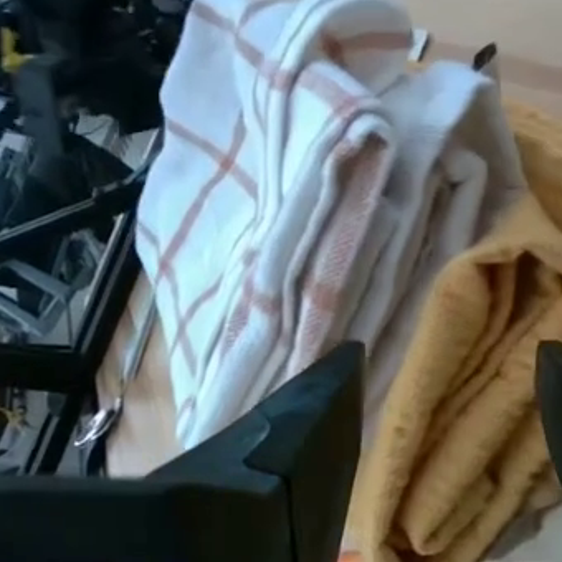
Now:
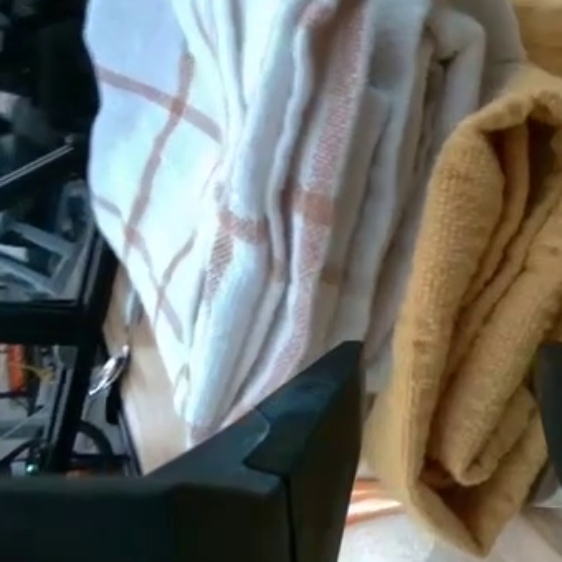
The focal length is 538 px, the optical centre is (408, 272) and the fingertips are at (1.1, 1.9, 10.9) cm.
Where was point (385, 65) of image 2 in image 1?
[399, 188]
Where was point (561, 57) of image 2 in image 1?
[555, 194]
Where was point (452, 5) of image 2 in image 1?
[462, 144]
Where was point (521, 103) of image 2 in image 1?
[511, 248]
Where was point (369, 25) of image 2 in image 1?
[386, 162]
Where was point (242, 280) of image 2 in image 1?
[254, 341]
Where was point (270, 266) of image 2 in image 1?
[278, 334]
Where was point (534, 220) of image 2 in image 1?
[513, 334]
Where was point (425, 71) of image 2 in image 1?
[432, 195]
